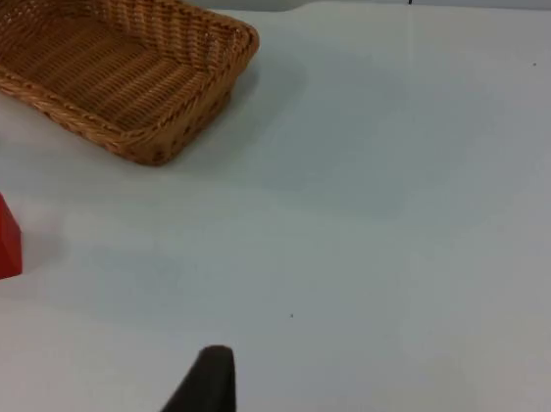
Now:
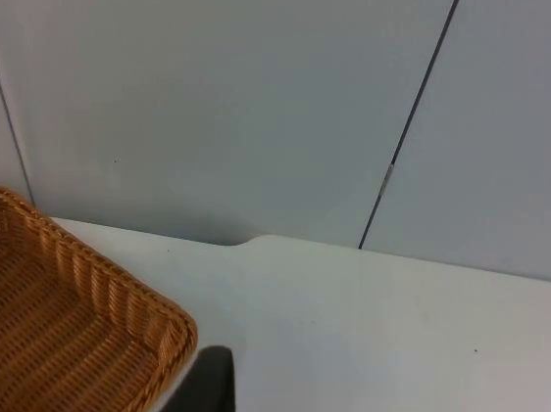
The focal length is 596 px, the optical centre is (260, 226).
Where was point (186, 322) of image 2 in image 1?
[248, 29]
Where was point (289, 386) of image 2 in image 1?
[351, 99]
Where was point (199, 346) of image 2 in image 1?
[261, 79]
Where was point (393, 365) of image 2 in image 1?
[452, 79]
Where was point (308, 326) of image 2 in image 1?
[364, 59]
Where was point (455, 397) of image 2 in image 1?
[517, 97]
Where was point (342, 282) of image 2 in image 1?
[395, 28]
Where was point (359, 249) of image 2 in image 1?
[407, 4]
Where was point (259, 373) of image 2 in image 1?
[320, 92]
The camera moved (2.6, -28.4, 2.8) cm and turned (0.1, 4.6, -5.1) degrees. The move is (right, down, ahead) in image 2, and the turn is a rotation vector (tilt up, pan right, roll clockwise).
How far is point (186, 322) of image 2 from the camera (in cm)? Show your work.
In image 1: (248, 29)
Lens distortion: small
Corrected for the turn = (248, 29) rotated by (-0.1, -4.6, 5.1) degrees = (218, 27)
Parallax in y = 27 - 322 = -295 px
Pixels from centre = 27 - 226 = -199 px
Depth = (focal length * move down - pixels from centre * move ahead) / parallax = (596 * (-28.4) - (-199) * 2.8) / (-295) = (-16926.4 - (-557.2)) / (-295) = -16369.2 / (-295) = 55.5 cm
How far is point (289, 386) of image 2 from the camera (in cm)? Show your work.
In image 1: (351, 99)
Lens distortion: small
Corrected for the turn = (351, 99) rotated by (-0.1, -4.6, 5.1) degrees = (313, 108)
Parallax in y = 108 - 386 = -278 px
Pixels from centre = 108 - 226 = -118 px
Depth = (focal length * move down - pixels from centre * move ahead) / parallax = (596 * (-28.4) - (-118) * 2.8) / (-278) = (-16926.4 - (-330.4)) / (-278) = -16596 / (-278) = 59.7 cm
